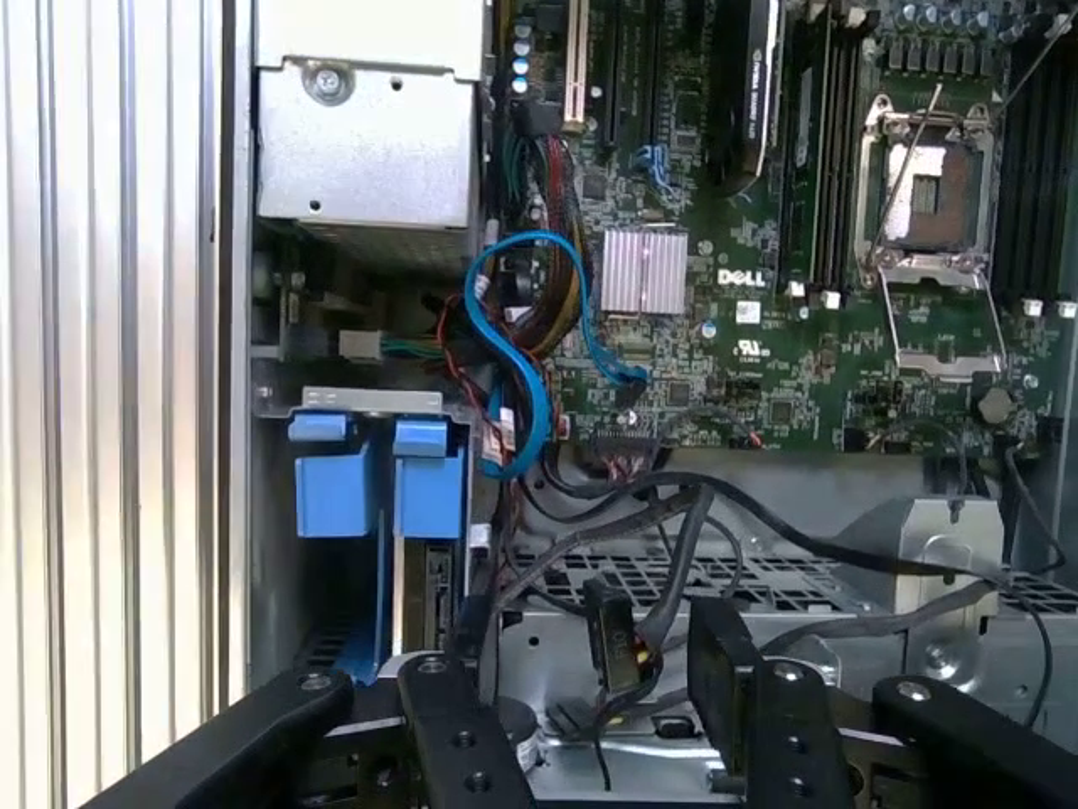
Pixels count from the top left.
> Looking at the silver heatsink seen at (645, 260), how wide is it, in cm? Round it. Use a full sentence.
The width of the silver heatsink seen at (645, 260) is 4 centimeters.
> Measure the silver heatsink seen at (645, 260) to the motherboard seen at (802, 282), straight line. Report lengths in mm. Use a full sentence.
The silver heatsink seen at (645, 260) and the motherboard seen at (802, 282) sit about 79 millimeters from each other.
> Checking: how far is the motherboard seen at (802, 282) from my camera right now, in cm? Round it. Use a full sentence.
The motherboard seen at (802, 282) appears at a camera distance of 33 centimeters.
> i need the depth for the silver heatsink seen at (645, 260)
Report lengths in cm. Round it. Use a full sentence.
Relative to the camera, the silver heatsink seen at (645, 260) sits at a depth of 34 centimeters.
